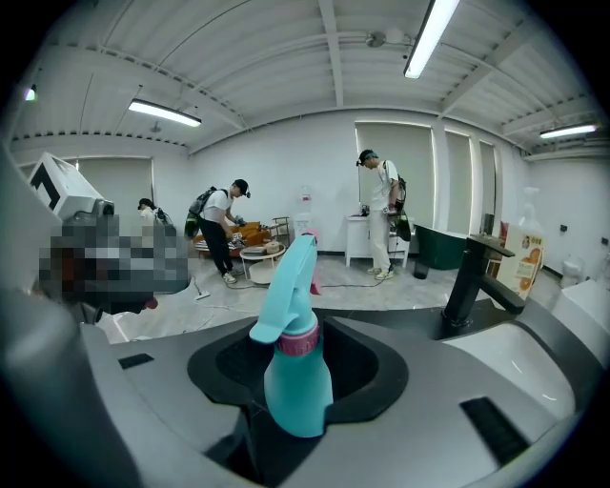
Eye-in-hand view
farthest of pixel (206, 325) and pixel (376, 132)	Pixel (376, 132).
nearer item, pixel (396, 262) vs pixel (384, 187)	Pixel (384, 187).
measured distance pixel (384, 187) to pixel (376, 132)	140 centimeters.
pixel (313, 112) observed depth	193 centimeters.
